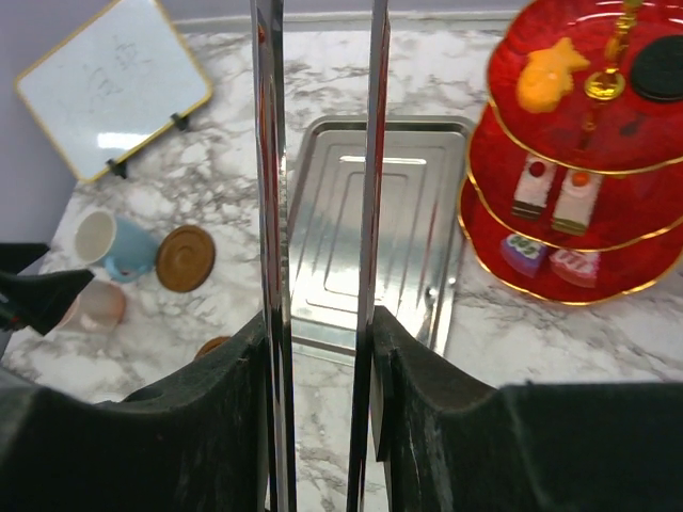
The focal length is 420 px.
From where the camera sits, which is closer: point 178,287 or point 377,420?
point 377,420

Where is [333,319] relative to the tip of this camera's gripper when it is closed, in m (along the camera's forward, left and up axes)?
(0.405, 0.006, -0.063)

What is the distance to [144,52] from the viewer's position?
2.303ft

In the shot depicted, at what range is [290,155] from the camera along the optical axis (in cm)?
65.1

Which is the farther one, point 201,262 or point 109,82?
point 109,82

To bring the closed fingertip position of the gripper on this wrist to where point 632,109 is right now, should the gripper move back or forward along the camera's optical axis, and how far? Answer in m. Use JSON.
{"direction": "forward", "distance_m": 0.121}

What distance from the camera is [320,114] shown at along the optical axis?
0.652 metres

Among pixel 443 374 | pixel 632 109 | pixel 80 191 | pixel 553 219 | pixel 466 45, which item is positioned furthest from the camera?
pixel 80 191

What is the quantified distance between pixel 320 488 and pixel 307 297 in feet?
0.776

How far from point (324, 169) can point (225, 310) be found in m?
0.255

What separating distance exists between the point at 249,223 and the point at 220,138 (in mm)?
178

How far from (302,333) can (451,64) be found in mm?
433

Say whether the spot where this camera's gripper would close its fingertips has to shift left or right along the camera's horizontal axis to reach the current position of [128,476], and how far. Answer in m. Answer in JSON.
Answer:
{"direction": "left", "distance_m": 0.016}

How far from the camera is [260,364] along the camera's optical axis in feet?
0.325

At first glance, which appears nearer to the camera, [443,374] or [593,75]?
[443,374]

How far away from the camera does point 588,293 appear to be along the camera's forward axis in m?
0.440

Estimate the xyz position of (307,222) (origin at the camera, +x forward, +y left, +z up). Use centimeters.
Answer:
(60.7, 5.1, 5.1)

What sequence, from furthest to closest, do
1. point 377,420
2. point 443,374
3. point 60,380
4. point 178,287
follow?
point 60,380 > point 178,287 > point 377,420 > point 443,374

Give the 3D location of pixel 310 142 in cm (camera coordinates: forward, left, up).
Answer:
(64.1, 5.1, 17.6)

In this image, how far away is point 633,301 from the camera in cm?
44.3

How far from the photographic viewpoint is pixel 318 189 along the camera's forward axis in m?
0.616

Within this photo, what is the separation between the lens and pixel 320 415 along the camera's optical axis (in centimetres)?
52.7

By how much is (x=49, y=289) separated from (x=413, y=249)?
1.383 ft

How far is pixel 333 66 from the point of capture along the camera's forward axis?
67.0 centimetres

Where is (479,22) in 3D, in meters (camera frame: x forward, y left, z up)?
(0.600, -0.196, 0.339)

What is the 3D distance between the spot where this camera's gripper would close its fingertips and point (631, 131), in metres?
0.245

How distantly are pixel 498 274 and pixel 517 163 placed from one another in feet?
0.457
